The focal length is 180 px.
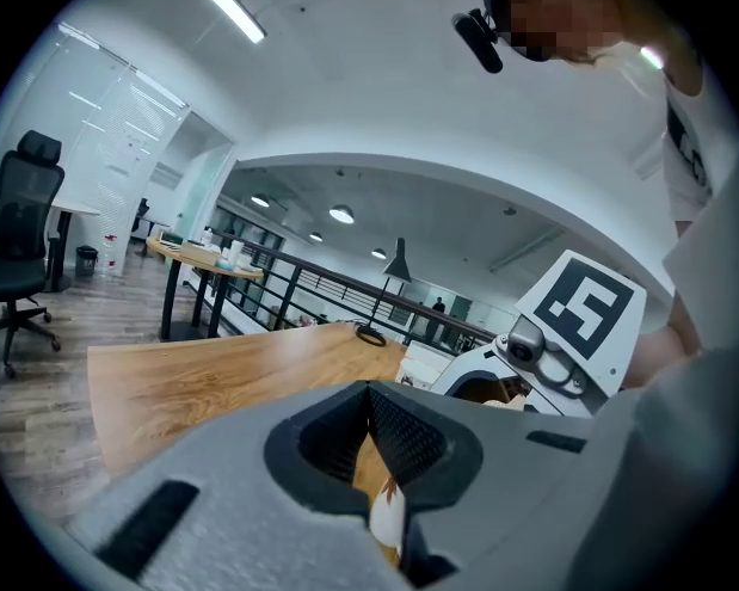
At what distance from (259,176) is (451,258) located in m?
6.05

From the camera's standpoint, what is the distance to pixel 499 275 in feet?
15.63

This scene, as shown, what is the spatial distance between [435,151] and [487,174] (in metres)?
0.49

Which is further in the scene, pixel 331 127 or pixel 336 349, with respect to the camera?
pixel 331 127

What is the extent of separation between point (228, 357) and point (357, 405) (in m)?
0.31

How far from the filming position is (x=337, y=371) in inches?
15.81

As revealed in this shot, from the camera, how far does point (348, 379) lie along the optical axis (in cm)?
39.0

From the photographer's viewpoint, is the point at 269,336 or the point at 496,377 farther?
the point at 269,336

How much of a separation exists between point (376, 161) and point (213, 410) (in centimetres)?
194.9

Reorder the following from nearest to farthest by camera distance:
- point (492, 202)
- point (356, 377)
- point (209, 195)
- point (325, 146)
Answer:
point (356, 377) < point (325, 146) < point (209, 195) < point (492, 202)

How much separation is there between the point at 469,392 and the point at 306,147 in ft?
8.10

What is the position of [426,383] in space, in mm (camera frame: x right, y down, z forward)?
(108, 165, 309)

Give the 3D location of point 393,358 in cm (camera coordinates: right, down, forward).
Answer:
(9.0, 23.7, 64.8)

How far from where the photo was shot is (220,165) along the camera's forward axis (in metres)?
1.81

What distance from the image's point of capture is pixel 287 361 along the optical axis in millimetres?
356

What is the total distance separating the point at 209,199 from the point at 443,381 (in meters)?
3.28

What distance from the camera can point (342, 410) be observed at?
0.260 ft

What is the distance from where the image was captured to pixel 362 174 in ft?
10.85

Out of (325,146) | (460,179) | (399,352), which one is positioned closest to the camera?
(399,352)

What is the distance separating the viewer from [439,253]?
17.075 feet

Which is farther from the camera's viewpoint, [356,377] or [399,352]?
[399,352]

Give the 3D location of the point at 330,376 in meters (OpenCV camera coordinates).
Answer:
(-0.086, 0.180, 0.371)

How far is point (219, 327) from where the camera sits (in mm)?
1530
